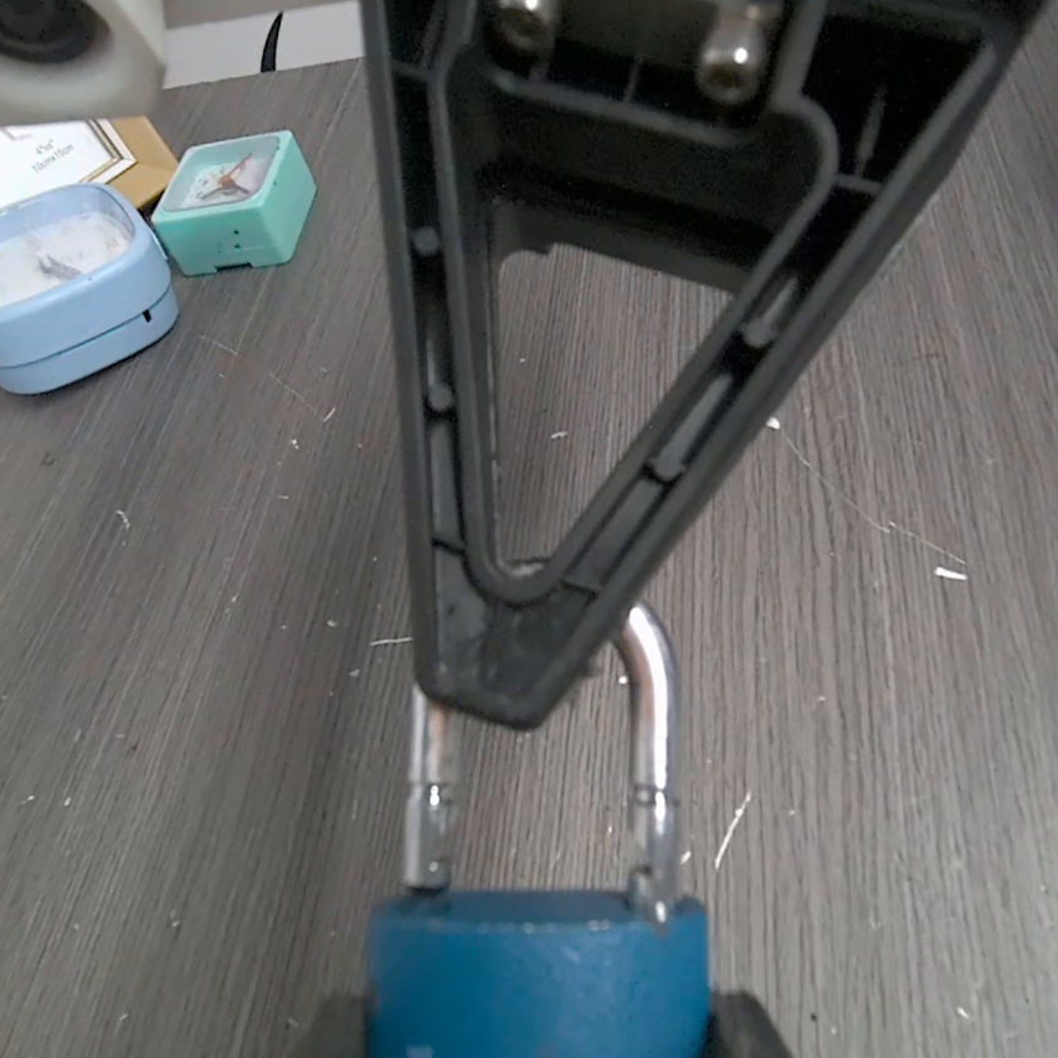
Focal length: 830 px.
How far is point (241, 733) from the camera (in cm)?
26.6
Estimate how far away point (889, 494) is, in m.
0.27
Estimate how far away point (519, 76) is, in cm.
8.8
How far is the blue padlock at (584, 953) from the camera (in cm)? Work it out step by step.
Real size: about 3.7 cm
Endpoints: (369, 952), (707, 955)
Apparent size = sqrt((707 - 369)^2 + (955 - 952)^2) = 338 px
Distance = focal length * real size / apparent size = 830 * 3.7 / 338 = 9.1 cm
